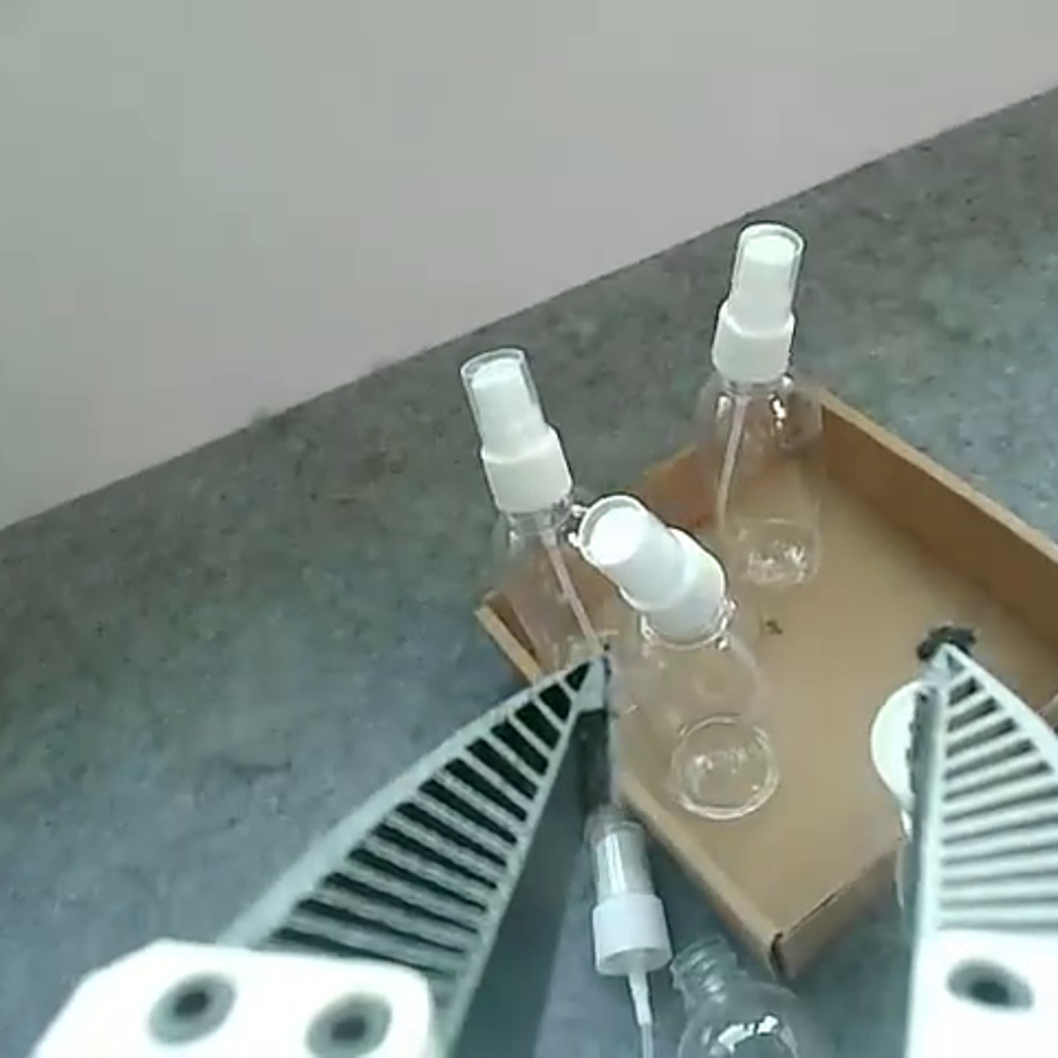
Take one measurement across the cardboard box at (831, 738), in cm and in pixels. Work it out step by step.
Physical size ≈ 15.4 cm
Edges: (718, 907), (990, 503)
Apparent size = √((990 − 718)² + (907 − 503)²) = 487 px
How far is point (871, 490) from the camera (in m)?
0.371
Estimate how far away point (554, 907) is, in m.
0.110
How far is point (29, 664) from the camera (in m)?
0.403
